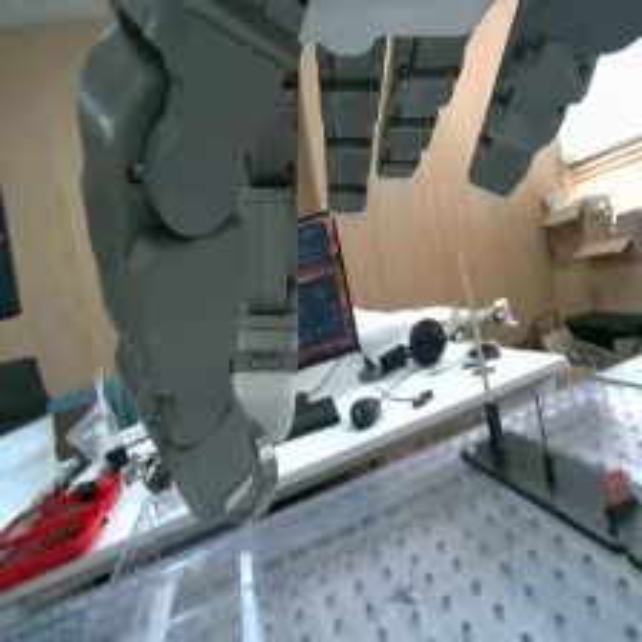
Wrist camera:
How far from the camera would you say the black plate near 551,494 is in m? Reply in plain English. The black plate near 551,494 lies at roughly 0.34 m from the camera.
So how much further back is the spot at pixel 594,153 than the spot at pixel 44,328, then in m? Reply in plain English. Subtracting the depth of the spot at pixel 44,328 from that of the spot at pixel 594,153 gives 0.54 m.
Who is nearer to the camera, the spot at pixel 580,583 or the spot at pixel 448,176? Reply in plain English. Comparing how far the spot at pixel 580,583 and the spot at pixel 448,176 are from the camera, the nearer is the spot at pixel 580,583.
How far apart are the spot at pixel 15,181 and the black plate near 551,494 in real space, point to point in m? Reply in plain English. The estimated distance from the black plate near 551,494 to the spot at pixel 15,181 is 2.92 m.
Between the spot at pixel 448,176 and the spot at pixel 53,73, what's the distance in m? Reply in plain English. In the real scene, the spot at pixel 448,176 and the spot at pixel 53,73 are separated by 2.61 m, point to point.
